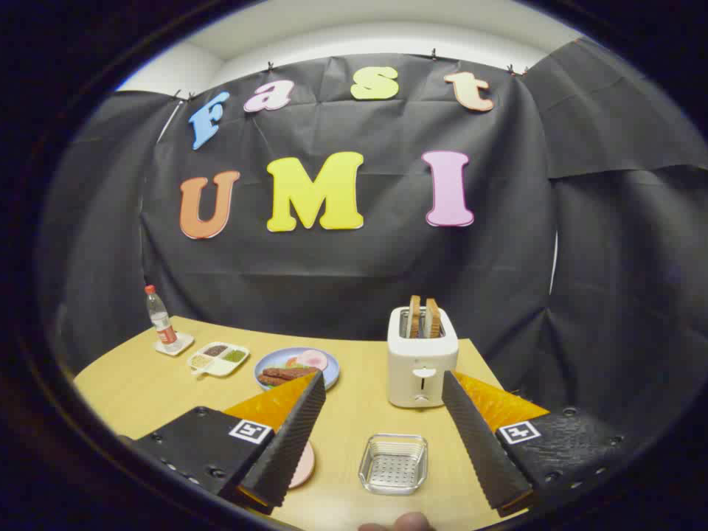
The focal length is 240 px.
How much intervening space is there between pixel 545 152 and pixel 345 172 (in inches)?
31.38

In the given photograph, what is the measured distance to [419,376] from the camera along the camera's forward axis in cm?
32.0

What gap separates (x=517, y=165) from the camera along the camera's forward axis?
2.152ft

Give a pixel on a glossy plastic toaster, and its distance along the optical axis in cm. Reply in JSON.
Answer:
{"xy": [422, 361], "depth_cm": 32.7}

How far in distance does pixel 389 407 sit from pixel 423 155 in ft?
2.821

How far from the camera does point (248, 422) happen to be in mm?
71

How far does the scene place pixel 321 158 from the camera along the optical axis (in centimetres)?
78.4

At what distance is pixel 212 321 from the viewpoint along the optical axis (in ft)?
2.861

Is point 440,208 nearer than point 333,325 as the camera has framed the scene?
Yes

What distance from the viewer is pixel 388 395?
380 mm

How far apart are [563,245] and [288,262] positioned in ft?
3.209

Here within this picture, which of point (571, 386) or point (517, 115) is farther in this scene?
point (517, 115)

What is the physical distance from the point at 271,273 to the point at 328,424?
62.3 centimetres

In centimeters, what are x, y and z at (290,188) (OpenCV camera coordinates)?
(-23.8, -31.8, 80.4)

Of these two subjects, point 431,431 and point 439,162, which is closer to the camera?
point 431,431

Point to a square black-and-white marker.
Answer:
(251, 431)

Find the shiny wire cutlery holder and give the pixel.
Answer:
(394, 462)

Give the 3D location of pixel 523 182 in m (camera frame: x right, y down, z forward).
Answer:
(0.598, -0.360, 0.652)

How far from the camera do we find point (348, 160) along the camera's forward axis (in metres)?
0.775

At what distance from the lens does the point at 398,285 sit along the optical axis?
2.582 feet
